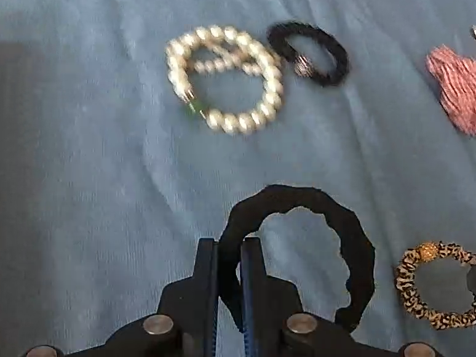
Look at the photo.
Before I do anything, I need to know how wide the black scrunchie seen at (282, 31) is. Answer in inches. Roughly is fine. approximately 2 in
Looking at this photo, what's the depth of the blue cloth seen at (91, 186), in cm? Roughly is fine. approximately 17 cm
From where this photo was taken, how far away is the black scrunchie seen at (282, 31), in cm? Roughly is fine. approximately 25 cm
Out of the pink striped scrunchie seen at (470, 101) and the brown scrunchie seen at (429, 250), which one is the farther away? the pink striped scrunchie
